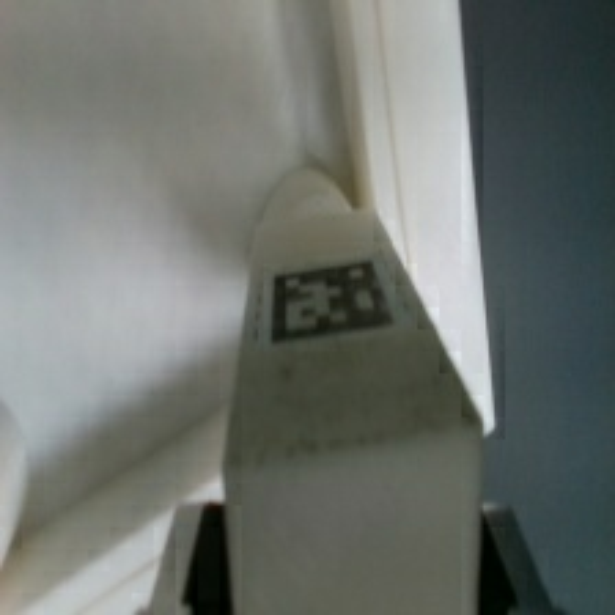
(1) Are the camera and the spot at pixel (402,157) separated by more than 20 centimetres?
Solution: Nope
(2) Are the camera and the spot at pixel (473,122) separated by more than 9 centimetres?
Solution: Yep
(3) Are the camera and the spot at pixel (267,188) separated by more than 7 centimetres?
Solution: Yep
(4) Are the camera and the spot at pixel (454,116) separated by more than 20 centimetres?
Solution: Nope
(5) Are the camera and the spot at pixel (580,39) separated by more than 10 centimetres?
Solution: Yep
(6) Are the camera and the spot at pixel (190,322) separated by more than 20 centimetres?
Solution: Nope
